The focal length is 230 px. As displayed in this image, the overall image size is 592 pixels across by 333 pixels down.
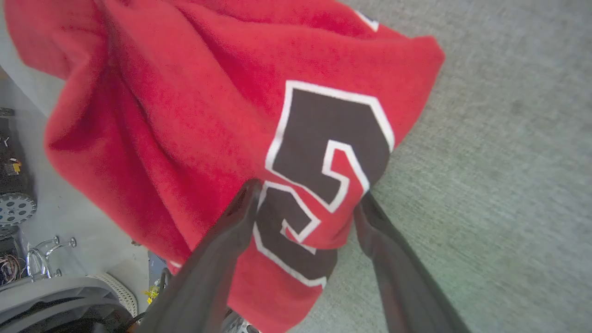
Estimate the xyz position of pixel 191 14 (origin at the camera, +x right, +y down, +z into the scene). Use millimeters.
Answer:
(-49, -72, 105)

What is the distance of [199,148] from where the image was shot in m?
0.119

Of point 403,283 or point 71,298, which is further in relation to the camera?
point 71,298

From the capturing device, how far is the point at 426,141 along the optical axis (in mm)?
85

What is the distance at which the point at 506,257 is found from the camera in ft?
0.264

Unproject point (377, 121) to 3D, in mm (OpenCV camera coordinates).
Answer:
(29, -16, 81)

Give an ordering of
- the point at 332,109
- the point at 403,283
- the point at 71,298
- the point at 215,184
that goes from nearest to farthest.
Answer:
the point at 403,283
the point at 332,109
the point at 215,184
the point at 71,298

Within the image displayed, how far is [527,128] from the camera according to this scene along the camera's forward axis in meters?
0.073

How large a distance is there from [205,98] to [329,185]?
0.233ft

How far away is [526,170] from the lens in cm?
7.4

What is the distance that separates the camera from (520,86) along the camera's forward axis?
0.072 meters

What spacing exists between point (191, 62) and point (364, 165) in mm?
91

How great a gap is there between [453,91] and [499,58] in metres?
0.017

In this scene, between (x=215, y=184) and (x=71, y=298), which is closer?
(x=215, y=184)

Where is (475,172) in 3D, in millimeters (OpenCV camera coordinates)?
(65, 3, 81)

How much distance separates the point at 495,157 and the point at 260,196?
0.303ft

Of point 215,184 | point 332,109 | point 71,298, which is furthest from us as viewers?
point 71,298

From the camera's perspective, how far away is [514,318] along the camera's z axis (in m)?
0.082

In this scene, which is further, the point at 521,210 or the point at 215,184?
the point at 215,184

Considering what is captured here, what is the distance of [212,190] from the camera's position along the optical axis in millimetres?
123

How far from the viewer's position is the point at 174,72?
4.48 inches

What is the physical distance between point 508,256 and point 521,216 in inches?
0.63

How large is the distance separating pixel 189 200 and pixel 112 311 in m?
0.263
